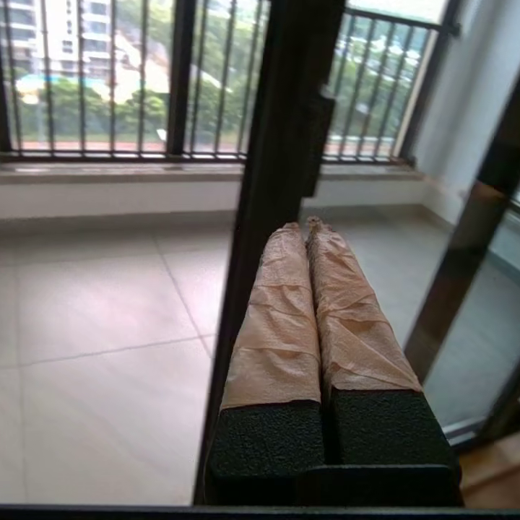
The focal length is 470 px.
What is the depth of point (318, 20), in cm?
48.5
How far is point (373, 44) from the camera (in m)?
2.354
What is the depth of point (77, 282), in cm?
187.7
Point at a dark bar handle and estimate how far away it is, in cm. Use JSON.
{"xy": [318, 110], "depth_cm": 52.3}
